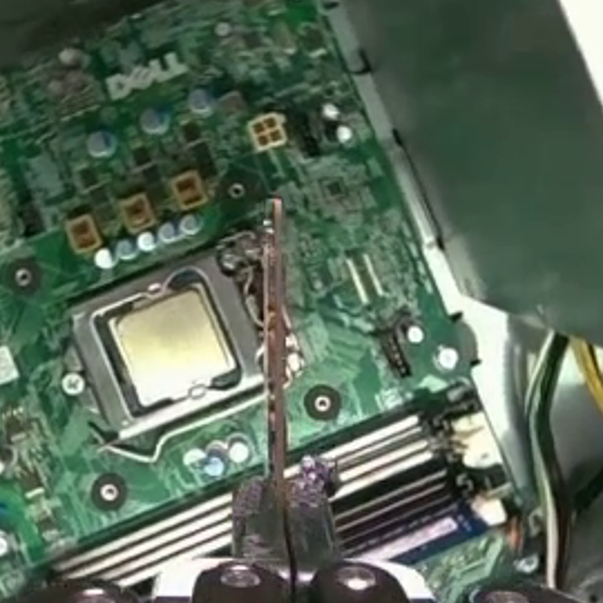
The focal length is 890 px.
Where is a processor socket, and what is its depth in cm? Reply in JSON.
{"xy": [166, 342], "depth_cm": 28.5}
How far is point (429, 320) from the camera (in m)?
0.295
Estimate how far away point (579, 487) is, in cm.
30.3
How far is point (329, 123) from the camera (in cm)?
29.5
